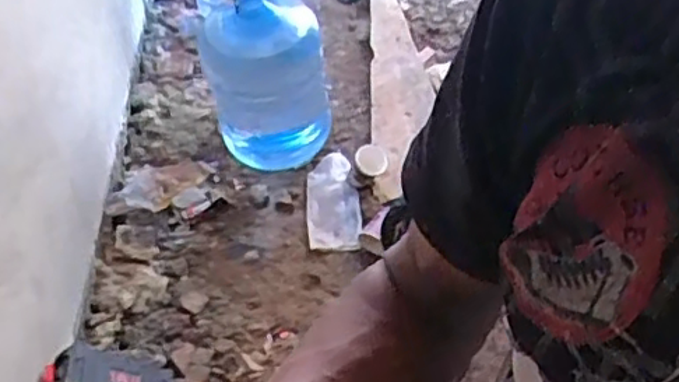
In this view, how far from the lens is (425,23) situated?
2123 millimetres

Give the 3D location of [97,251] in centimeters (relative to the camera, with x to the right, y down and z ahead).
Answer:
(-51.4, 12.7, 169.1)

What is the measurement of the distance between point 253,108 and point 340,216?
309mm

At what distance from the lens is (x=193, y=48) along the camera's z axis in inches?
87.38

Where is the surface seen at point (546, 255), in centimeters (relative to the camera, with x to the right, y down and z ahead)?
(7.4, 2.3, 28.6)

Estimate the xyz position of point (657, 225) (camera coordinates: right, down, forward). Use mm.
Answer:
(97, 11, 246)

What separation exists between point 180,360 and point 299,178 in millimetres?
525

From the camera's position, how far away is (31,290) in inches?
52.92

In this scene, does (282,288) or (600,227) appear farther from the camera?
(282,288)

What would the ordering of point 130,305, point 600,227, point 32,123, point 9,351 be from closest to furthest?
point 600,227
point 9,351
point 32,123
point 130,305

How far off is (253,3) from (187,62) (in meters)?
0.570

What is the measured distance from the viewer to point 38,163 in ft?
4.962

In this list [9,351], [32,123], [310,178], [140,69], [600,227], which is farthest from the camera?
[140,69]

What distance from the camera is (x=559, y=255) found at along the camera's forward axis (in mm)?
282

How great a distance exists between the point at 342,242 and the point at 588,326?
1462 mm

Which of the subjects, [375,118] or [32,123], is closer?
[32,123]

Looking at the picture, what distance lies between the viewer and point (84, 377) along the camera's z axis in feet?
4.559

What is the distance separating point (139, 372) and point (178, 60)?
0.997 m

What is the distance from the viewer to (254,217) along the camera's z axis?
182.1 cm

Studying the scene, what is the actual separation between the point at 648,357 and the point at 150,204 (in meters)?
1.624

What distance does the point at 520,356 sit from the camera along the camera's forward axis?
1.016ft

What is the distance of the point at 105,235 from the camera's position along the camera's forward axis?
1714mm
